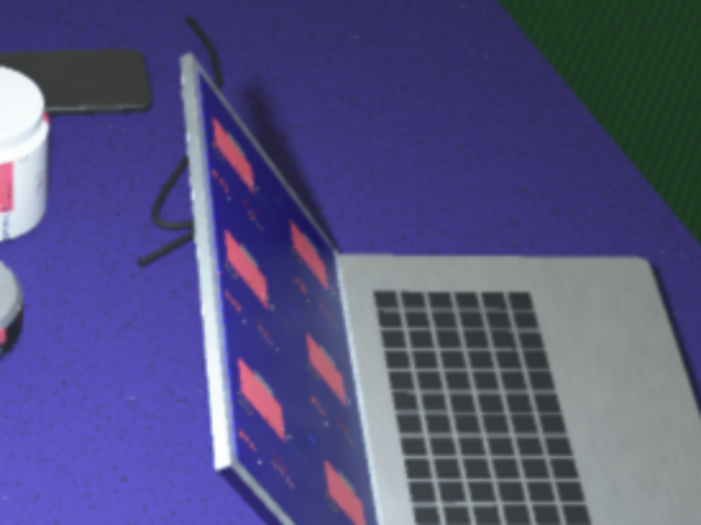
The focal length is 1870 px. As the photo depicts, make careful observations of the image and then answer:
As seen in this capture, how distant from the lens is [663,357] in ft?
4.223

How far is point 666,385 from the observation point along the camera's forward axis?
1.268m

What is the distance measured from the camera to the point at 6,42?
1.470m

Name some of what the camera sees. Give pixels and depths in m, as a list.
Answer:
- phone (75, 78): 1.434 m

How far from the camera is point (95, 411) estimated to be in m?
1.201

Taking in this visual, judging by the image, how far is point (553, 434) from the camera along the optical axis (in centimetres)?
122.2

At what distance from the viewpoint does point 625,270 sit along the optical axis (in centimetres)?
134.7
